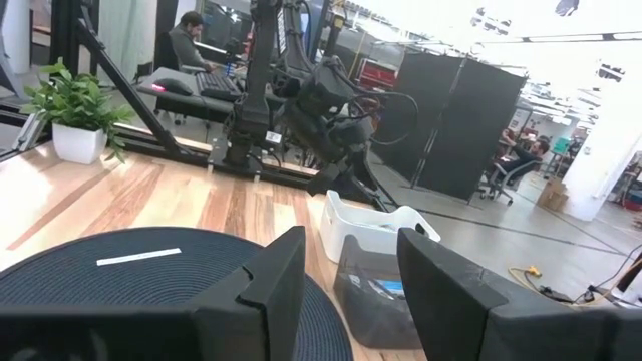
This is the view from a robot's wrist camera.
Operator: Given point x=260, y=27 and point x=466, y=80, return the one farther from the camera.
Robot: Looks like point x=466, y=80.
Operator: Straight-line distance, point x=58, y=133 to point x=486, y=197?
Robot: It comes to 5206 millimetres.
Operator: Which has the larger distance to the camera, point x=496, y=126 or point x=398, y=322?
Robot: Point x=496, y=126 is the more distant one.
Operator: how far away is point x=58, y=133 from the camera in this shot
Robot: It's about 551 millimetres away.
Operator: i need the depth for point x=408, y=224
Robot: Its depth is about 655 millimetres.
